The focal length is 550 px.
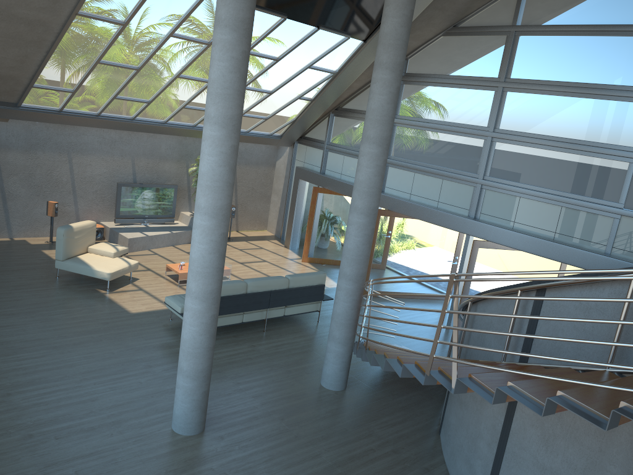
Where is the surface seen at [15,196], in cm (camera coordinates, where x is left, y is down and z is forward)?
(669, -90, 1217)

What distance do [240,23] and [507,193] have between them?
21.0 feet

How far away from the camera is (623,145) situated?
854cm

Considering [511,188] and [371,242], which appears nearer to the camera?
[371,242]

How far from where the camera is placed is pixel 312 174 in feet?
46.5

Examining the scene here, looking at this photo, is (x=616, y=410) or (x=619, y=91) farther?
(x=619, y=91)

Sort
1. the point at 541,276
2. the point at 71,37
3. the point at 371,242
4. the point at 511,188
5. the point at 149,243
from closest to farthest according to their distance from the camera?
1. the point at 371,242
2. the point at 71,37
3. the point at 511,188
4. the point at 541,276
5. the point at 149,243

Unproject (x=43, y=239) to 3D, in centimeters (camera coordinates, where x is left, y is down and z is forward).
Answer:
(628, 5, 1261)

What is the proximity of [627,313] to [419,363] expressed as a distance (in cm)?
156

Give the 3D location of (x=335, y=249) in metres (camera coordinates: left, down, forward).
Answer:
(-0.51, 0.31, 14.24)

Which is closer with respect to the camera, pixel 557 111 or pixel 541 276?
pixel 557 111

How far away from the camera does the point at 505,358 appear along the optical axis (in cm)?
512

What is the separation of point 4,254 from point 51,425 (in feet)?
21.3

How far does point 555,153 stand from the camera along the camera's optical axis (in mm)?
9285

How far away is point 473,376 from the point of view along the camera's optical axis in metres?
3.78

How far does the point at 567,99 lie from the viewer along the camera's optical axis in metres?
9.10

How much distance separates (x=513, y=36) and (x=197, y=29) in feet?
18.0

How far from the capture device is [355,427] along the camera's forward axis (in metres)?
6.90

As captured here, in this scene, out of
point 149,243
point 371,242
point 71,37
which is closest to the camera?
point 371,242

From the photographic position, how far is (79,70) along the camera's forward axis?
9791mm

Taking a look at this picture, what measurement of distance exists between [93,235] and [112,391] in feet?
15.8

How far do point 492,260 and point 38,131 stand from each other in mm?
10011

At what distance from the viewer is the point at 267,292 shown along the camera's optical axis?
362 inches
